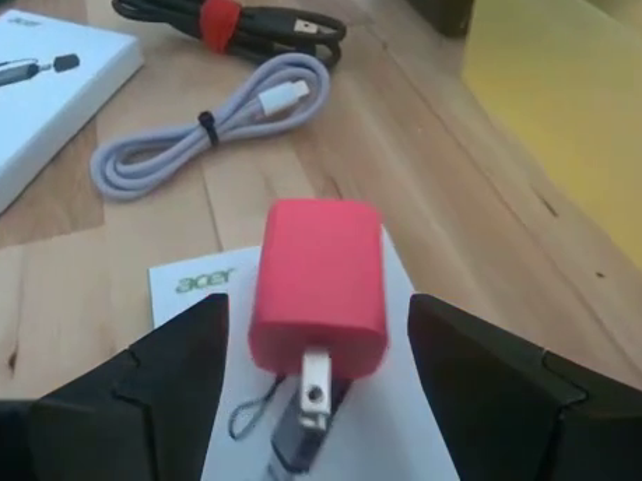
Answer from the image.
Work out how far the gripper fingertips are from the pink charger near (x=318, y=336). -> about 0.7 cm
